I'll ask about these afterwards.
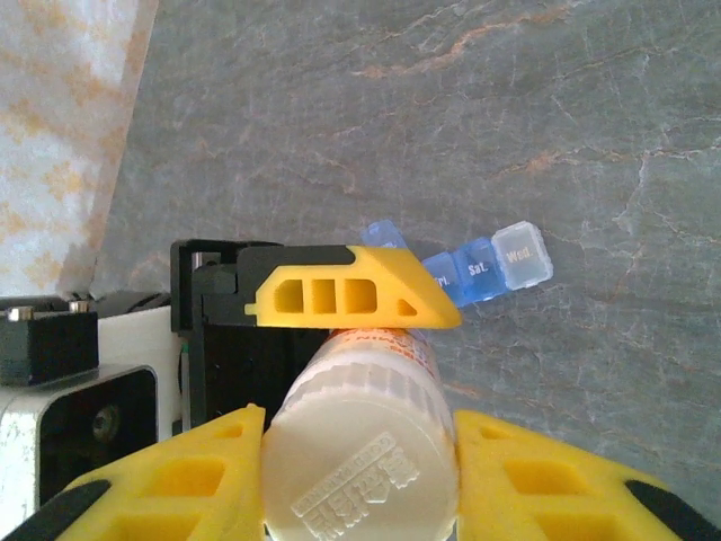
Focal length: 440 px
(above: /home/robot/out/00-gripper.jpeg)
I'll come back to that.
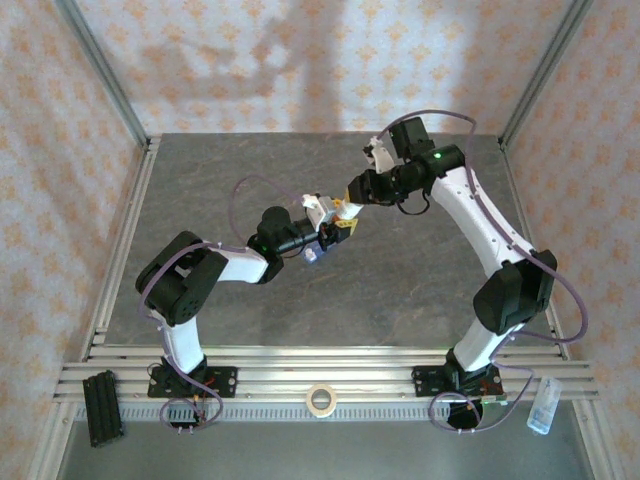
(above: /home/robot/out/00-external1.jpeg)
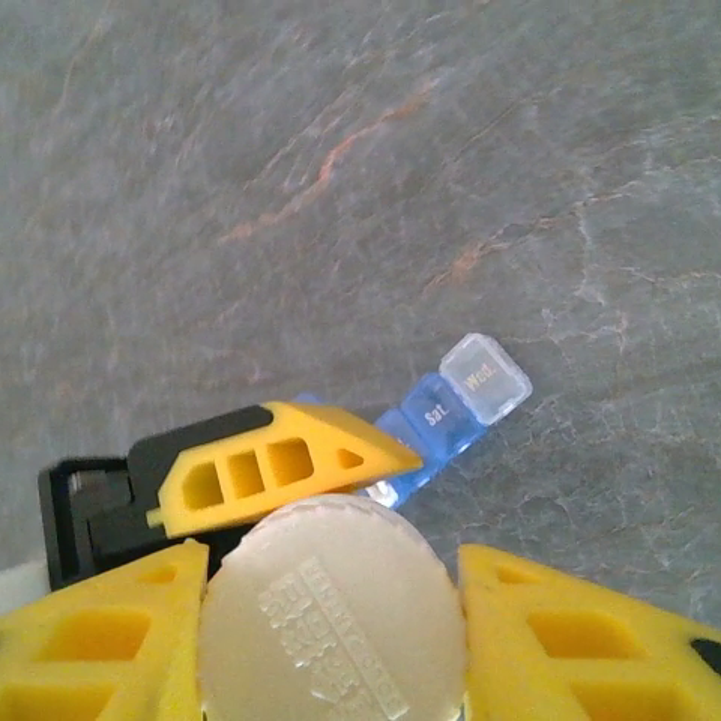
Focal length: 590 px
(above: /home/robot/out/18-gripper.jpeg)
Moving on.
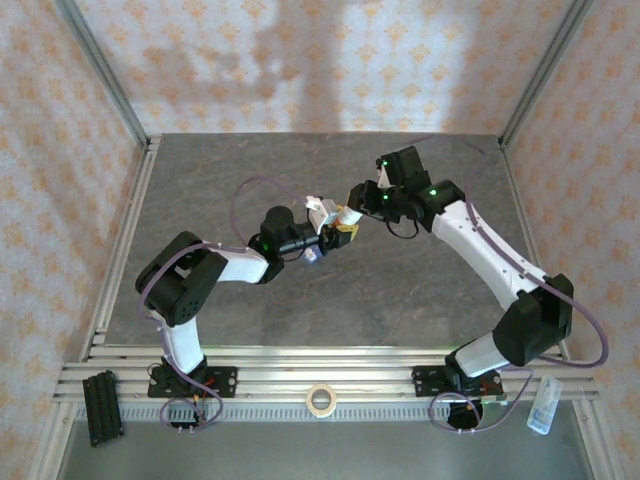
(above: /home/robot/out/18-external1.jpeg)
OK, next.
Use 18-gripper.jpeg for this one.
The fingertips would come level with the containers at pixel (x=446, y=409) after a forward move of 17.9 centimetres.
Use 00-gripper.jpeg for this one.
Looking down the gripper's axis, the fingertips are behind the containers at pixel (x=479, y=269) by 19.7 centimetres.
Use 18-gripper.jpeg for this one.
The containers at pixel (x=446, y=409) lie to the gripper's right.
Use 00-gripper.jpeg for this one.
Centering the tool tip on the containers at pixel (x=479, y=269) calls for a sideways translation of 7.6 centimetres to the right.
